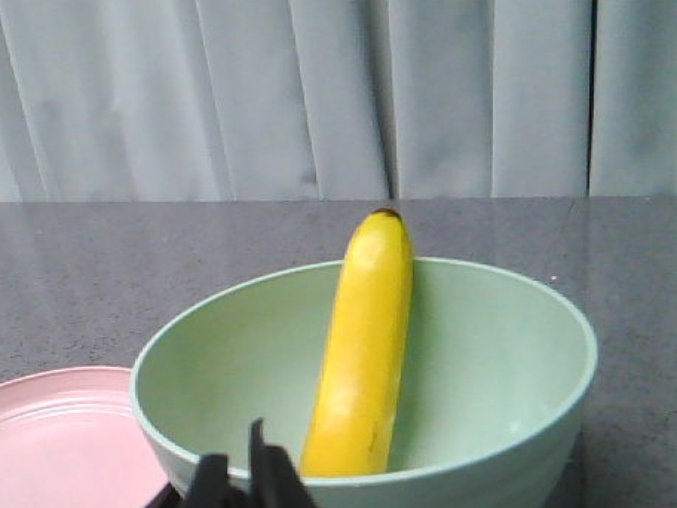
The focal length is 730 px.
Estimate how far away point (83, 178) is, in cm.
102.9
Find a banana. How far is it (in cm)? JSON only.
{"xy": [362, 355], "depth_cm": 36.5}
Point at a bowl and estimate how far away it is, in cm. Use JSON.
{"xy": [459, 487], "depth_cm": 24.5}
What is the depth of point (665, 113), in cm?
66.7
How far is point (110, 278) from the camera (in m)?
0.745
